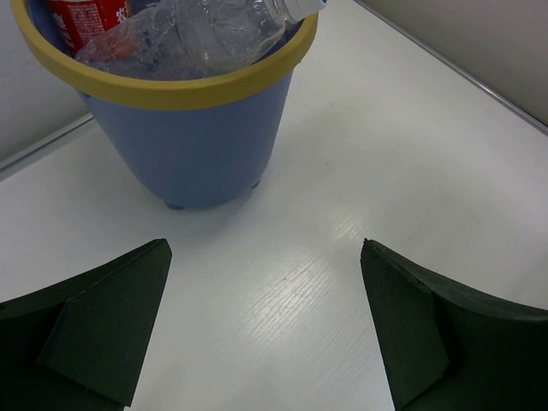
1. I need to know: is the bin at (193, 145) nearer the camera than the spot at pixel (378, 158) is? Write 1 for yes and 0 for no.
1
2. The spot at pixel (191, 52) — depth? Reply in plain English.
Measured from the camera, the spot at pixel (191, 52) is 23.7cm away.
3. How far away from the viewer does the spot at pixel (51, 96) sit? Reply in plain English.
The range from the camera to the spot at pixel (51, 96) is 50.9cm.
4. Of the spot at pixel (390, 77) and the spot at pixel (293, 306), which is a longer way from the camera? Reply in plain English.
Of the spot at pixel (390, 77) and the spot at pixel (293, 306), the more distant from the viewpoint is the spot at pixel (390, 77).
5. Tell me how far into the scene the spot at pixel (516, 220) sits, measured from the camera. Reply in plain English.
Looking through the camera, the spot at pixel (516, 220) is about 54.0cm away.
